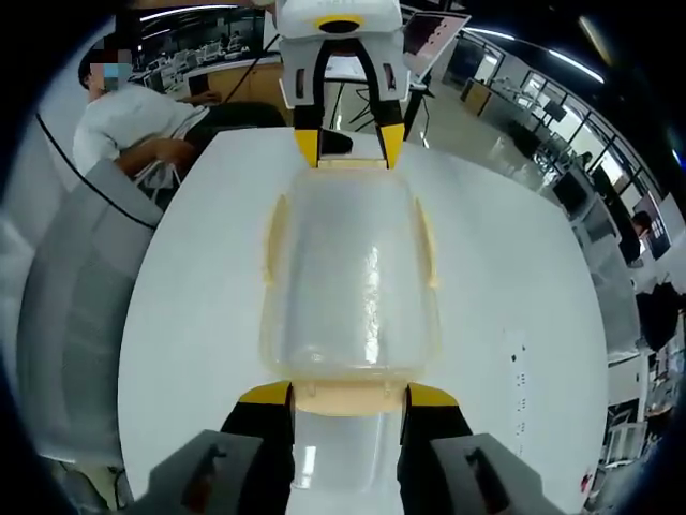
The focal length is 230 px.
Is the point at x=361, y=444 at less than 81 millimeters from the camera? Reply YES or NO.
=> NO
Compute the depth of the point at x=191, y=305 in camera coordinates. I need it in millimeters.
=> 236 millimeters
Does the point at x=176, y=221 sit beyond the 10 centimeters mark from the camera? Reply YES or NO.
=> YES
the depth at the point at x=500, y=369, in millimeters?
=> 254 millimeters
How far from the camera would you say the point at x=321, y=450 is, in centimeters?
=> 18.9 centimeters
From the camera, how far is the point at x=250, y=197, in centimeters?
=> 32.4 centimeters
